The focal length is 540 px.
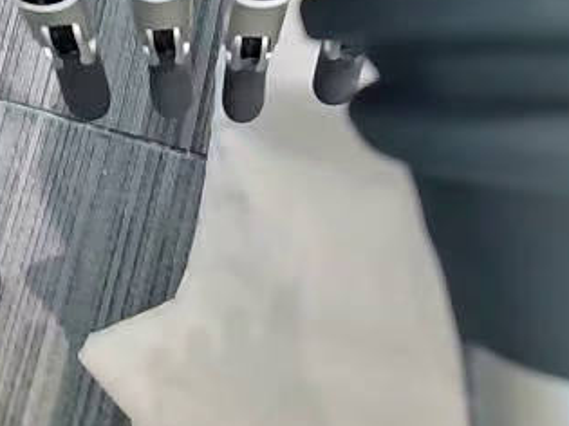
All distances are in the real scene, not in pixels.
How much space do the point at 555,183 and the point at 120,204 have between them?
1.763 feet

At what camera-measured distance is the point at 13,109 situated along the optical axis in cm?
51.1

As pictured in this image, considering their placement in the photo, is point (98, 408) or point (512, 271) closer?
point (512, 271)

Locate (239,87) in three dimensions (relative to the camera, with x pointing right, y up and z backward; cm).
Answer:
(-1.5, 4.2, -18.0)

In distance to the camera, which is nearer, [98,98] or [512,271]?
[512,271]

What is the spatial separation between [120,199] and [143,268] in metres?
0.076

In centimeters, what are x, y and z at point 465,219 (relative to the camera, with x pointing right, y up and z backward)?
(2.1, 0.0, -6.9)

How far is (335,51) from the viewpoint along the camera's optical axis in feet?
0.541

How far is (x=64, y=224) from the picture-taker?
537mm

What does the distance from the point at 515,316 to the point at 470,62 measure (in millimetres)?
31

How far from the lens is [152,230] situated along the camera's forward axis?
1.875 ft

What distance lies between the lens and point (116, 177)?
0.558m

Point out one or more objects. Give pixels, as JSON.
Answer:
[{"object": "tan skirt", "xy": [324, 385]}]

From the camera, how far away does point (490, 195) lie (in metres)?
0.065

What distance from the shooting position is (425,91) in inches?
2.50

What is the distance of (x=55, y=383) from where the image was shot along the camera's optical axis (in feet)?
1.775

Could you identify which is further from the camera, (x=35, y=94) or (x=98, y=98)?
(x=35, y=94)
